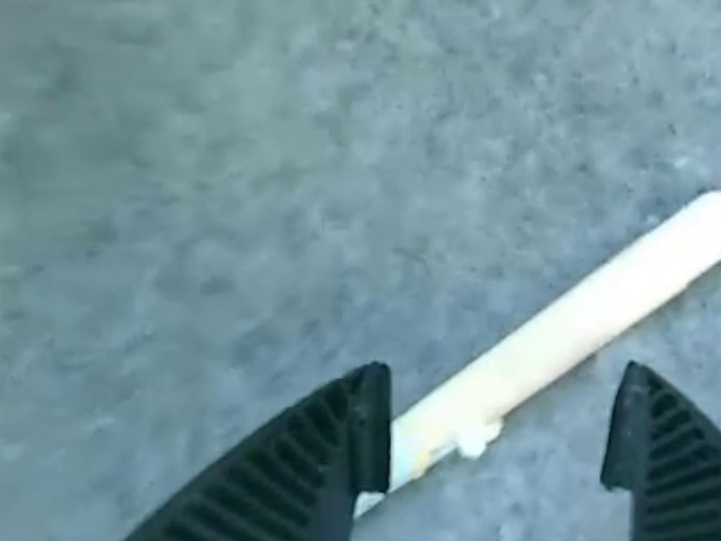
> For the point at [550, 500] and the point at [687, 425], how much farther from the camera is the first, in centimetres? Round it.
6 centimetres
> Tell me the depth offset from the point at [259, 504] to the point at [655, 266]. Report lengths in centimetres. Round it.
4 centimetres
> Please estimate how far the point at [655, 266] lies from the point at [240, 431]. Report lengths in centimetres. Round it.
11 centimetres
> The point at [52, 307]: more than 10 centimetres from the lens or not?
Yes
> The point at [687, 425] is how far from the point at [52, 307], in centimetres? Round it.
16 centimetres
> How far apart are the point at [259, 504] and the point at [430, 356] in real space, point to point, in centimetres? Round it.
8 centimetres
